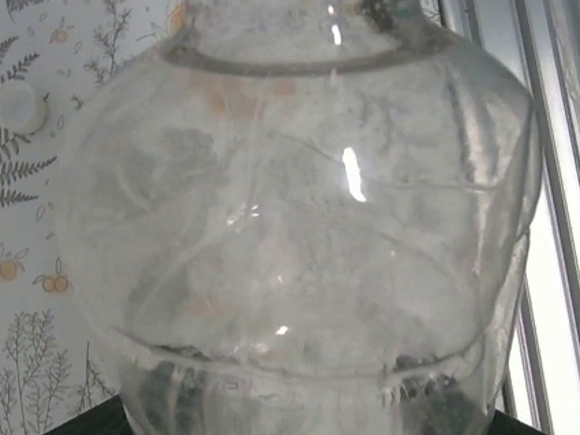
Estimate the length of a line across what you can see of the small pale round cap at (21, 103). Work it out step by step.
Real size ≈ 3.3 cm
Opposite edges: (8, 130), (30, 85)
Size in pixels = √((30 − 8)² + (130 − 85)²) = 50 px
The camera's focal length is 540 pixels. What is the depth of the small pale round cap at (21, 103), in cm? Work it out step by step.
Depth = focal length × real size ÷ size in pixels = 540 × 3.3 ÷ 50 = 35.6 cm
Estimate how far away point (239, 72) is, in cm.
35.0
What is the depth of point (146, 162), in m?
0.34
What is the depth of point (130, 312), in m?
0.33
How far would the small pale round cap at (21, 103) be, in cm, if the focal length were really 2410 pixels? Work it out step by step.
Depth = focal length × real size ÷ size in pixels = 2410 × 3.3 ÷ 50 = 159.1 cm
